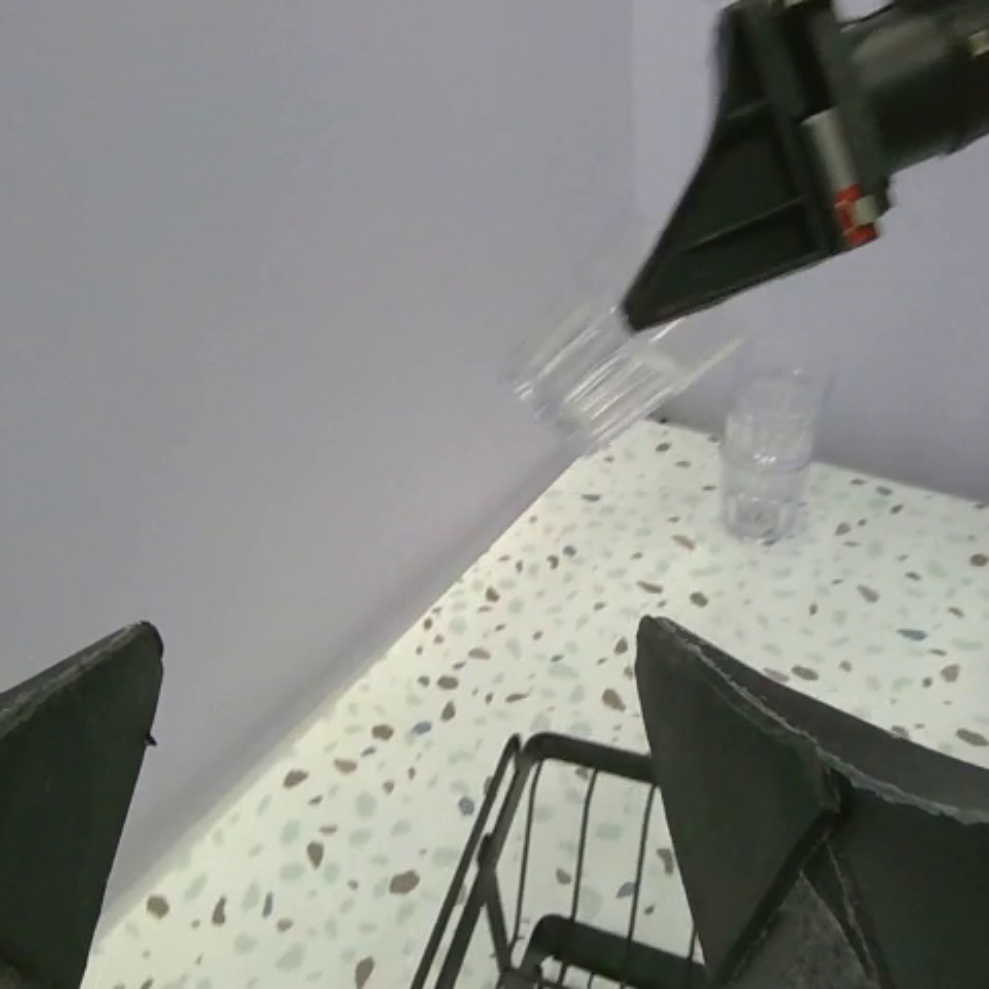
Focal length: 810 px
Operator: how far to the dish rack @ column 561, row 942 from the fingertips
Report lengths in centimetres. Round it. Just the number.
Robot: 39
